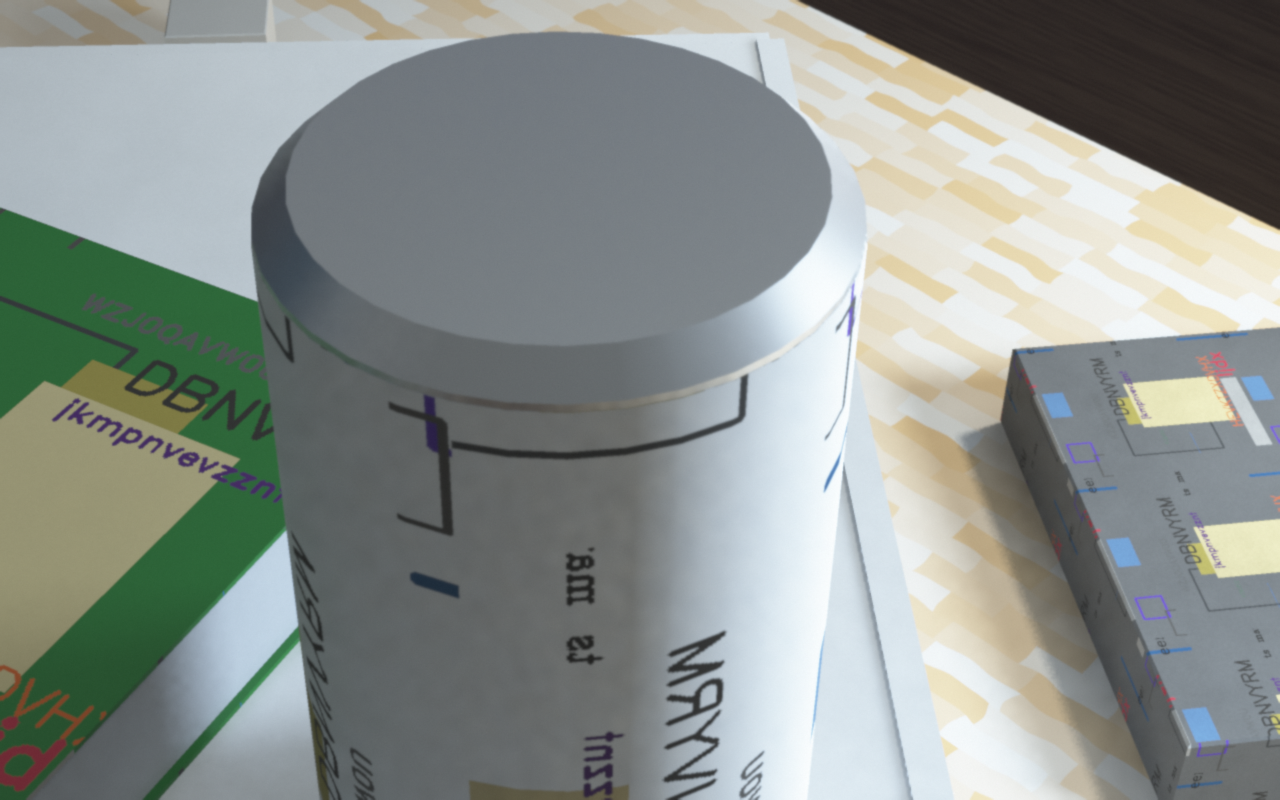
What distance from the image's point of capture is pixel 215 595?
0.313 meters

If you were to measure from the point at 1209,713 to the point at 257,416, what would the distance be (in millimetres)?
331

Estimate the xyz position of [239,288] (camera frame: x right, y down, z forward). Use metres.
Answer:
(-0.077, -0.021, 0.410)

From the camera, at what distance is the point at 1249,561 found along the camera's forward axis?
2.051ft

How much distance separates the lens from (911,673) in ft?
1.107

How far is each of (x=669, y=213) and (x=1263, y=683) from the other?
0.415 metres

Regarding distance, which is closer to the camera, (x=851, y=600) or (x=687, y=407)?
(x=687, y=407)

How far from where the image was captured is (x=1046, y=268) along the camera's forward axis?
78.5 cm

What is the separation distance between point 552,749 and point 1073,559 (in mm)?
439

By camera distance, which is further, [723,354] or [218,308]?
[218,308]

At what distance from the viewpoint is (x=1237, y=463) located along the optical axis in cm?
65.7

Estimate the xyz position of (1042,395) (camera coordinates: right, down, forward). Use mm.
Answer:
(128, -1, 680)

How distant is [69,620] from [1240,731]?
1.201 ft

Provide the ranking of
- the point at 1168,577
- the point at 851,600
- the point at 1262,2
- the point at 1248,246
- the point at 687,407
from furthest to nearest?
the point at 1262,2
the point at 1248,246
the point at 1168,577
the point at 851,600
the point at 687,407

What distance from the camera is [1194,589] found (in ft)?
2.021

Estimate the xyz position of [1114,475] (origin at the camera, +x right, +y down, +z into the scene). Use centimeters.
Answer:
(14.5, 2.3, 65.2)

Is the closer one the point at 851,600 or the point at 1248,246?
the point at 851,600

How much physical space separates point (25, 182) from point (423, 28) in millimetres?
484

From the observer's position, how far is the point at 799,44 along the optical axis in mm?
900

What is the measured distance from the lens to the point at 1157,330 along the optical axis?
2.488 ft

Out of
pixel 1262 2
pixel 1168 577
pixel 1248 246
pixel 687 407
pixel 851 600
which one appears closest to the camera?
pixel 687 407

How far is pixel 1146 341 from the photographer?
702mm

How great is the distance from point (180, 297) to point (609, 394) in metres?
0.178
